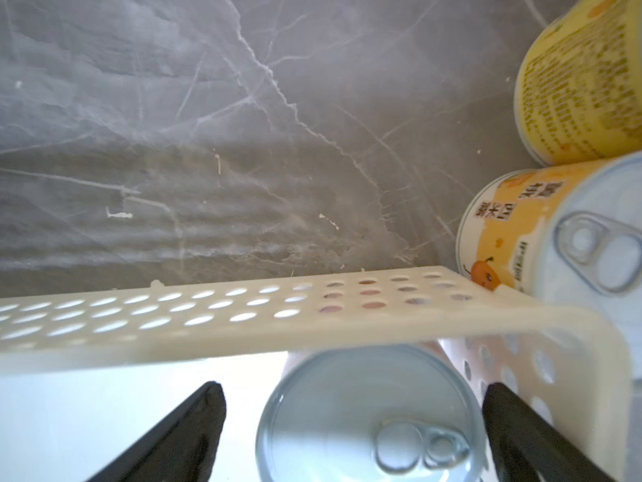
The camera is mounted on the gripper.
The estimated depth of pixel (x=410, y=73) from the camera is 130 mm.
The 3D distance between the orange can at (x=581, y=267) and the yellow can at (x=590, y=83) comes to 61 mm.
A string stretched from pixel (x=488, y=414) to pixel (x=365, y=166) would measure 109 mm.
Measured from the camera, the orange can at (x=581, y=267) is 78 mm away.
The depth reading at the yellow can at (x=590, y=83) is 86 mm.
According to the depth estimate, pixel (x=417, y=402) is 85 mm from the camera.
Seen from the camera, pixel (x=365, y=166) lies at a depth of 138 mm.
